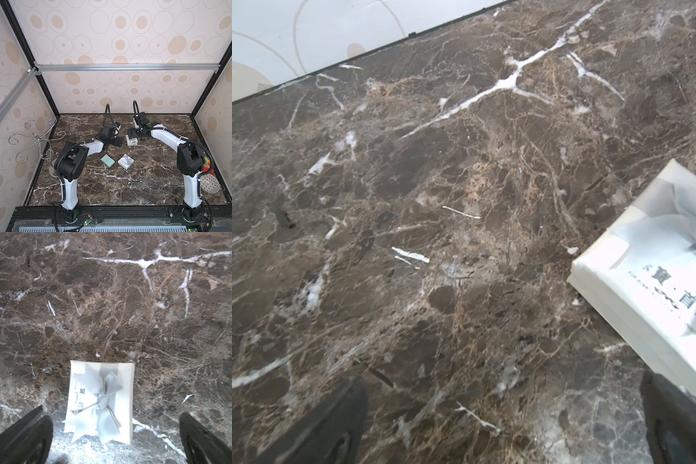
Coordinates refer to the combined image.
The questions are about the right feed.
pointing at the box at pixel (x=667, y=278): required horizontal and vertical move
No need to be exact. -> right: 8 centimeters, up: 1 centimeter
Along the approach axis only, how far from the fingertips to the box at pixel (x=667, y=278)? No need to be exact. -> 5 centimeters
